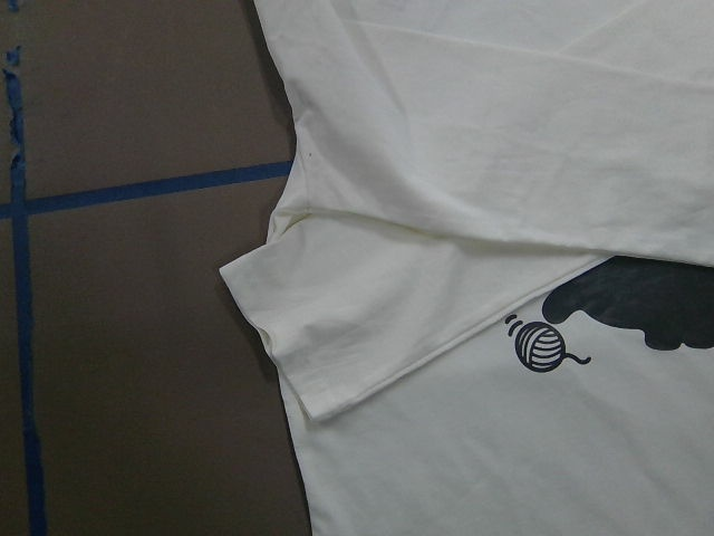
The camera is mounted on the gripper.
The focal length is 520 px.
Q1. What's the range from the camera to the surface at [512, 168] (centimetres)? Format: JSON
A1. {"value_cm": 33.4}

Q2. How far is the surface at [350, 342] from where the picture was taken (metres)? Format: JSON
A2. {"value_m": 0.310}

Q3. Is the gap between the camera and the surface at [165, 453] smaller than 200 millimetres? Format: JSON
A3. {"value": false}

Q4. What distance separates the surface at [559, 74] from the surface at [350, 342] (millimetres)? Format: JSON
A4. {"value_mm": 227}

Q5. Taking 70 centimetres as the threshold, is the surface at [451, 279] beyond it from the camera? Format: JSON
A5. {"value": false}

